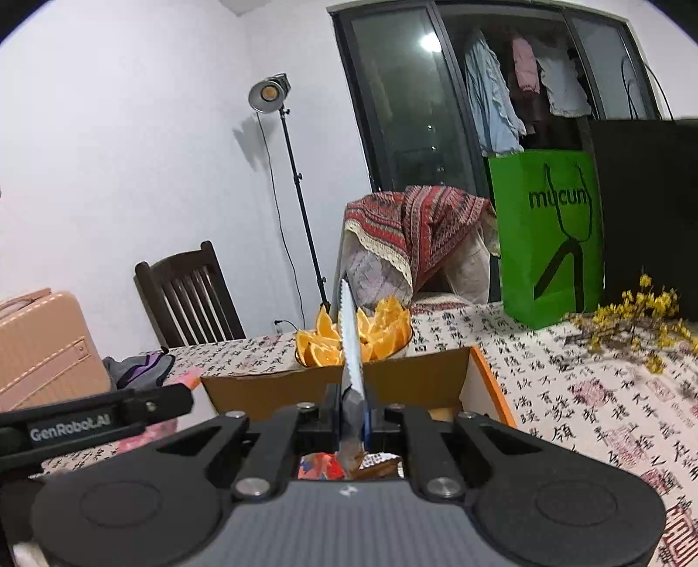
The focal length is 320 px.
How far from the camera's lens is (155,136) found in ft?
2.856

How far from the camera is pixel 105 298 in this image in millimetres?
674

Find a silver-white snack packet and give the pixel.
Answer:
[349, 349]

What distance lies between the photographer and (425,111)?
165.8 cm

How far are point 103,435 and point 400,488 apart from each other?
0.117m

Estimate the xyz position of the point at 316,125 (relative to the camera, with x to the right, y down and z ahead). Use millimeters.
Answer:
(-186, -1070, 1602)

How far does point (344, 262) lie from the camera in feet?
3.922

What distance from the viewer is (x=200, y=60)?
107.9 cm

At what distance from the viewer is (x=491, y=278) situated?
1.256 m

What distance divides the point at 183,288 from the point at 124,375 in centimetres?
48.4

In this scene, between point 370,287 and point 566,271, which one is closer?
point 566,271

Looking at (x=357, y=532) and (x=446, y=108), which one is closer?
(x=357, y=532)

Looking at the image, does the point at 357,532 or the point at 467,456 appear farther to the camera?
the point at 467,456

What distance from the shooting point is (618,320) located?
0.322 m

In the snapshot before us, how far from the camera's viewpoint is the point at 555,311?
17.41 inches

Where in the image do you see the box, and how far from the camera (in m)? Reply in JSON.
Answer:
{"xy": [415, 375], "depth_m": 0.329}

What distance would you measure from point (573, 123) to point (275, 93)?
2631 mm

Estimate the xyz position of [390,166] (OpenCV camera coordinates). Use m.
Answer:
(0.243, -0.894, 1.806)

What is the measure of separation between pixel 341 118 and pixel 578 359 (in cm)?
177.8
